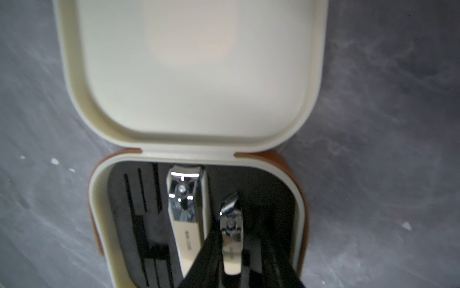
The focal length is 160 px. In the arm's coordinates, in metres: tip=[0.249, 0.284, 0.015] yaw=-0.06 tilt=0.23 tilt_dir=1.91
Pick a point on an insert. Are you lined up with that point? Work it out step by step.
Insert: pixel (139, 199)
Going straight down, the gripper lands at: (234, 234)
Gap right in the picture: about -0.050 m
Gap up in the picture: about 0.024 m
Picture right, in the arm's axes = (cos(yaw), sin(yaw)) = (cos(-0.06), sin(-0.06)) = (0.998, -0.060)
Picture up, in the arm's axes = (-sin(yaw), cos(yaw)) = (0.060, 0.998)
Move = gap right * picture right + gap up * picture up = -0.050 * (0.998, -0.060) + 0.024 * (0.060, 0.998) = (-0.048, 0.027) m
New position = tip + move = (0.249, 0.284) + (-0.048, 0.027) = (0.201, 0.311) m
Distance to move = sqrt((-0.048)^2 + 0.027^2) = 0.055 m
Lined up (within 0.02 m)? 0.055 >= 0.02, so no
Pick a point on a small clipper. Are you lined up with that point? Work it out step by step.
Small clipper: pixel (231, 231)
Going straight down, the gripper lands at: (234, 234)
Gap right in the picture: about -0.001 m
Gap up in the picture: about 0.009 m
Picture right, in the arm's axes = (cos(yaw), sin(yaw)) = (cos(-0.06), sin(-0.06)) = (0.998, -0.060)
Picture up, in the arm's axes = (-sin(yaw), cos(yaw)) = (0.060, 0.998)
Move = gap right * picture right + gap up * picture up = -0.001 * (0.998, -0.060) + 0.009 * (0.060, 0.998) = (0.000, 0.009) m
New position = tip + move = (0.249, 0.284) + (0.000, 0.009) = (0.249, 0.293) m
Distance to move = sqrt(0.000^2 + 0.009^2) = 0.009 m
Lined up (within 0.02 m)? 0.009 < 0.02, so yes
